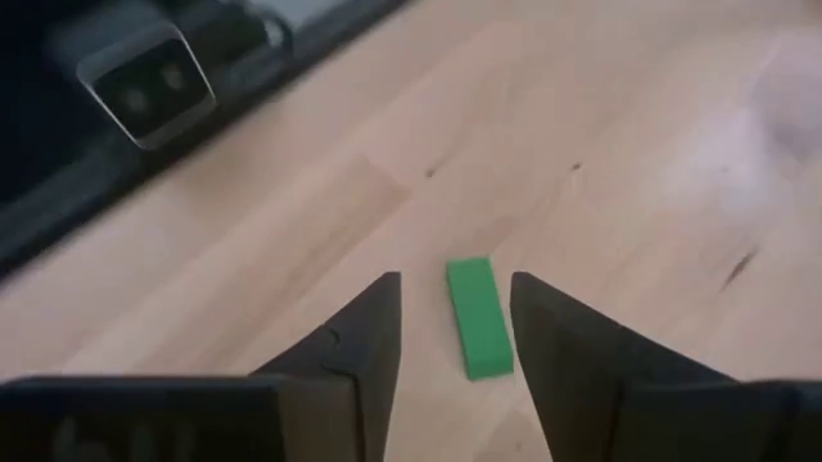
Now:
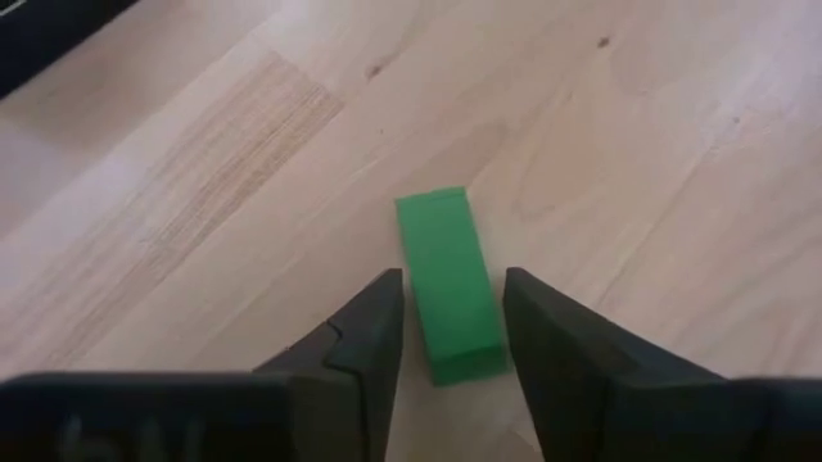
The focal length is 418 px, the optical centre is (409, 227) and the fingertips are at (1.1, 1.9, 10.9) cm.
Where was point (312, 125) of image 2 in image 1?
[384, 211]
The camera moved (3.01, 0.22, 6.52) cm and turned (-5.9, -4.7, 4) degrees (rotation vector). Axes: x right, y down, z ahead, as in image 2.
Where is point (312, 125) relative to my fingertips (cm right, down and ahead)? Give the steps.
Same point in image 1: (384, 211)
Lens distortion: small
Without the rotation = (384, 211) rotated by (5.9, 4.7, -4) degrees = (416, 168)
Parallax in x = 416 - 312 = 104 px
Pixels from centre = 416 - 409 = 7 px
Depth = (focal length * move right - pixels from centre * move ahead) / parallax = (418 * 3.01 - 7 * 6.52) / 104 = (1258.18 - 45.64) / 104 = 1212.54 / 104 = 11.7 cm
Right of the camera = (x - centre x) * depth / focal length = (312 - 409) * 11.7 / 418 = -2.7 cm
Down from the camera = (y - centre y) * depth / focal length = (125 - 227) * 11.7 / 418 = -2.9 cm
Offset = (right, down, depth) - fingertips = (-2.7, -2.9, 11.7) - (1.1, 1.9, 10.9) = (-3.8, -4.8, 0.8) cm
If I closed now, would that point be between the fingertips? no
